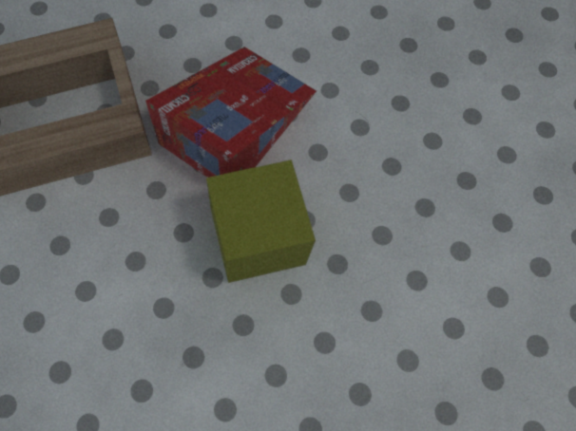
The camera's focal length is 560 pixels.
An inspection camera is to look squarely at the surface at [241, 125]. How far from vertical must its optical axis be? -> 29 deg
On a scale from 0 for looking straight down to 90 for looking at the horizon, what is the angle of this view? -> 21 deg
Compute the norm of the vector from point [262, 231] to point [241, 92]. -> 3 in
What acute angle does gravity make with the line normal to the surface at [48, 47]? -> 0 deg
